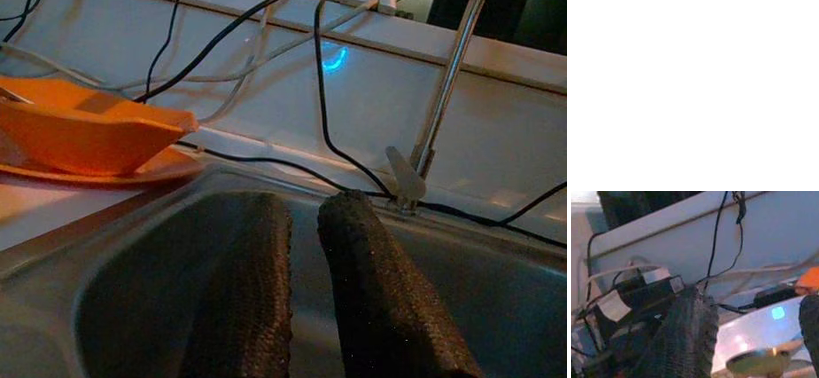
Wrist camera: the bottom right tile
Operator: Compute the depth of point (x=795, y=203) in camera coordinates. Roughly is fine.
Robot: 57 cm
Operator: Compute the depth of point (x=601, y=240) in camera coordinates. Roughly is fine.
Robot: 76 cm
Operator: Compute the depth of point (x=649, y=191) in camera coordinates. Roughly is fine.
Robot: 75 cm
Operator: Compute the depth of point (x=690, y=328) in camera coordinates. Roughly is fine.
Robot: 8 cm
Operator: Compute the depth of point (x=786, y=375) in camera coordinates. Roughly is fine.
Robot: 14 cm
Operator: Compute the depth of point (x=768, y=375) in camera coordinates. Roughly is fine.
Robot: 14 cm
